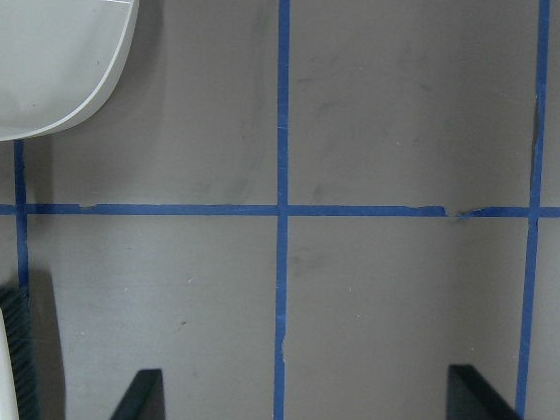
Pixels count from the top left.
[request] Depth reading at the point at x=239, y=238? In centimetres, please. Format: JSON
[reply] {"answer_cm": 44.1}
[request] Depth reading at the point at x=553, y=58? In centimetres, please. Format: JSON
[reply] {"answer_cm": 43.4}
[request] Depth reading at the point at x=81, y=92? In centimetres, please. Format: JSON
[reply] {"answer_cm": 42.0}
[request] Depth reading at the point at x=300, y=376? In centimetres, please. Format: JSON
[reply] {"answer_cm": 45.6}
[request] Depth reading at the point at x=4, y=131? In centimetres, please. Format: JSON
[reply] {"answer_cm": 39.0}
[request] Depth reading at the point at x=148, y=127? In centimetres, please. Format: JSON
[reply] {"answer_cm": 42.8}
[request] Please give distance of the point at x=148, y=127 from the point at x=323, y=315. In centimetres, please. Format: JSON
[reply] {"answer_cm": 24.3}
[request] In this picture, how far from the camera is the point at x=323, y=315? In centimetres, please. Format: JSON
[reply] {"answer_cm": 45.1}
